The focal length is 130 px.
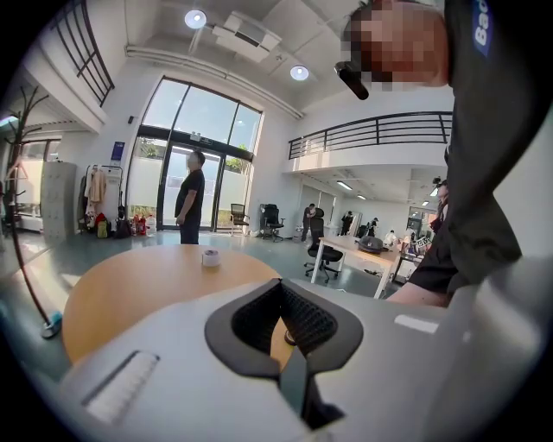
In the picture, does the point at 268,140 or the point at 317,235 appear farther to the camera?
the point at 268,140

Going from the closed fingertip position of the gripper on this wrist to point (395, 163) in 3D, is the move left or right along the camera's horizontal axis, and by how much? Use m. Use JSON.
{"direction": "right", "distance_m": 2.428}

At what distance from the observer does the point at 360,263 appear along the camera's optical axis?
9.755 ft

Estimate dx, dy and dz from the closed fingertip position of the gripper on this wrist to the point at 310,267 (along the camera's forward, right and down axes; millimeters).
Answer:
(2504, 681, 1023)

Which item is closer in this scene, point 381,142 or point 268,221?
point 381,142

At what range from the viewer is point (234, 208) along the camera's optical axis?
4.12 metres

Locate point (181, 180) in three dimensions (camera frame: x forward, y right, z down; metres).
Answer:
(3.120, -2.719, -1.015)

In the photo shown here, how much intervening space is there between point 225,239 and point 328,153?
148.14 inches

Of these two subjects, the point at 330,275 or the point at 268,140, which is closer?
the point at 330,275

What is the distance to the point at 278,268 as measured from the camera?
2303 mm

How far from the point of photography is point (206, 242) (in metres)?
2.94

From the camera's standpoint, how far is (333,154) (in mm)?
3195

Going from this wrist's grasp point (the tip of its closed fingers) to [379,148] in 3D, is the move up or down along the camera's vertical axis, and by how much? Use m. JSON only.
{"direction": "up", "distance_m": 1.598}

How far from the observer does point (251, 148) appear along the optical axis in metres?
4.24

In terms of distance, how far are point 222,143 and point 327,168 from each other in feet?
10.74

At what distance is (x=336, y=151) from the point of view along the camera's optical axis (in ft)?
10.26

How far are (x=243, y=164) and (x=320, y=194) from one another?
3.67 metres

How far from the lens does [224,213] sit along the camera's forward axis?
407.8 cm

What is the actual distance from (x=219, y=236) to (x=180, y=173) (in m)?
2.15

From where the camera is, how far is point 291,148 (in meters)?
4.68

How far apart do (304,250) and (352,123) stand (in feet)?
12.65

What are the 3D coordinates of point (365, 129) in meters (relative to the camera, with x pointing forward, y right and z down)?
(2.617, 2.240, -2.246)

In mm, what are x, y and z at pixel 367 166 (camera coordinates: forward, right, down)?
(2634, 2133, -1208)

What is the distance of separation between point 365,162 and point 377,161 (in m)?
0.26

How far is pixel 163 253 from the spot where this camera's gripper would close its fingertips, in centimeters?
92.2

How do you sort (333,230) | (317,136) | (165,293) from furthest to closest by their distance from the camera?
1. (333,230)
2. (317,136)
3. (165,293)

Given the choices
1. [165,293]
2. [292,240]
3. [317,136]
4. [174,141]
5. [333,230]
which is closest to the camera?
[165,293]
